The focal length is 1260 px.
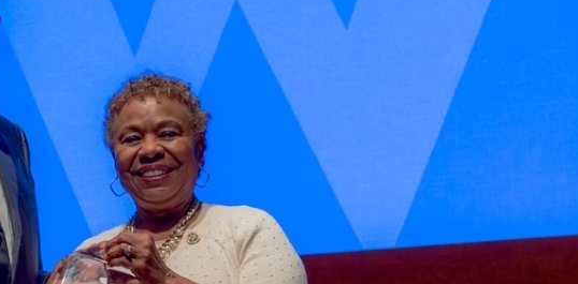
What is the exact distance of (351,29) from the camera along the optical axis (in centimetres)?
298

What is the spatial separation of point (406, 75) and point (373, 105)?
0.10 m

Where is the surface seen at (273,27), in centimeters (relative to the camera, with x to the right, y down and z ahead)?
(-4, -28, 305)

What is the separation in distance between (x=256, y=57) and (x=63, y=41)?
57cm

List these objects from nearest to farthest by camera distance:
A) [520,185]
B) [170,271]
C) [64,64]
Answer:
1. [170,271]
2. [520,185]
3. [64,64]

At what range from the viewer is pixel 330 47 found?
2.99 meters

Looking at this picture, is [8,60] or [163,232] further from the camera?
[8,60]

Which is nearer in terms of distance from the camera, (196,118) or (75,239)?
(196,118)

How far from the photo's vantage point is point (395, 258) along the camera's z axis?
2828mm

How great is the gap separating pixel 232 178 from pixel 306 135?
0.69 ft

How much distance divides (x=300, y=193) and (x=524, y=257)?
1.80 ft

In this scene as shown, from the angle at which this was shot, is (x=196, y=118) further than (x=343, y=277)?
No

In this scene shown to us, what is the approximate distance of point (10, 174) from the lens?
2.29 meters

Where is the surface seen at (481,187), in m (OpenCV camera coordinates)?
(0.42, 0.10, 2.79)

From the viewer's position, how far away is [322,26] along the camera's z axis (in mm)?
3009

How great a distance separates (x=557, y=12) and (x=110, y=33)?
1.13 metres

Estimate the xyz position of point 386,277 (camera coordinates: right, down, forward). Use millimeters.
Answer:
(215, 302, 2827)

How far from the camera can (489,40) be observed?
2837mm

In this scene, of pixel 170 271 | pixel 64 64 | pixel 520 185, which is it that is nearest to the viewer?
pixel 170 271

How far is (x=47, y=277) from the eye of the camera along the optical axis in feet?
7.36

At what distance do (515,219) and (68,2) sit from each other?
1.32m

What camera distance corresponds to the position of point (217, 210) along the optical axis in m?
2.36

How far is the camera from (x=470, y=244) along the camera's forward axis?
9.06 ft
